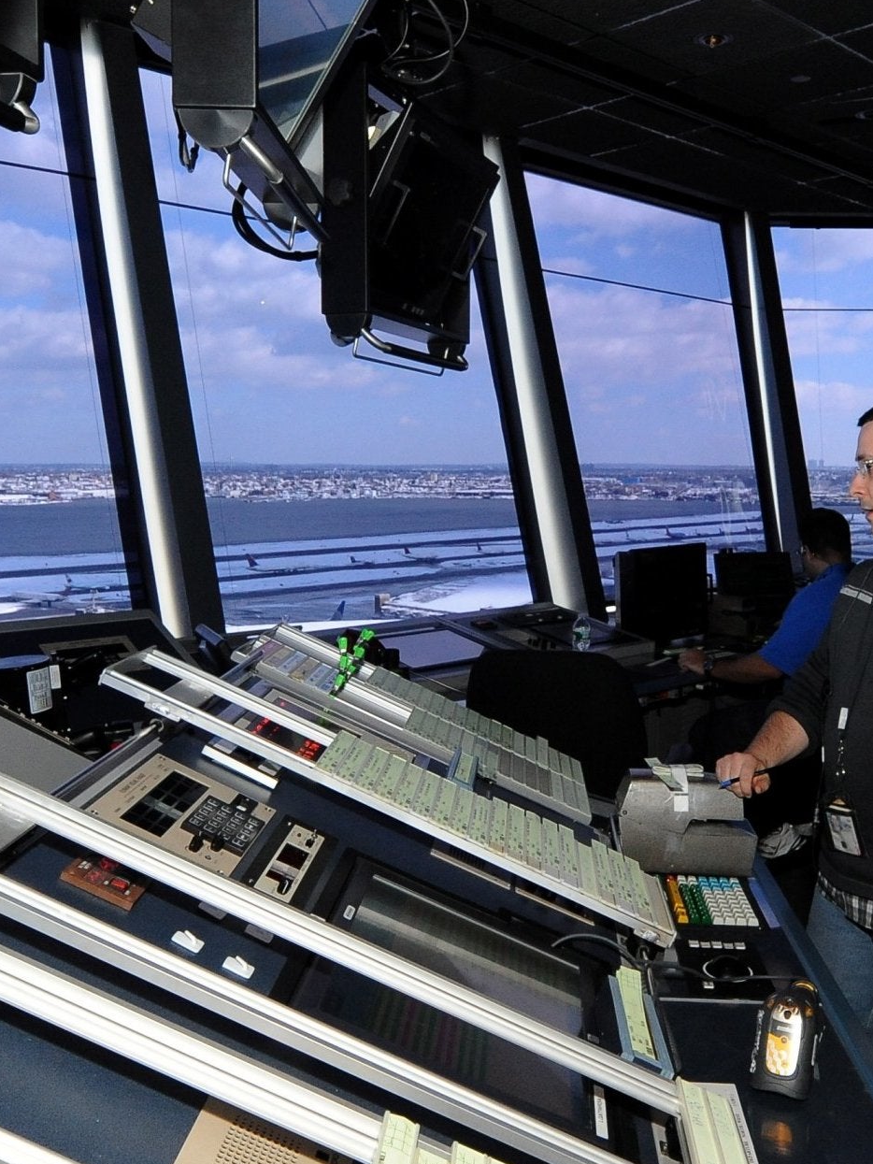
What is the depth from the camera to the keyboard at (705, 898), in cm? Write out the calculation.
Edge pixels: (664, 876), (757, 926)
Real size across the line of sight ≈ 17.0 cm
Size in the image = √((757 - 664)² + (926 - 876)²) = 106 px
Focal length ≈ 1190 px
Depth = focal length × real size / size in the image = 1190 × 17.0 / 106 = 190.8 cm
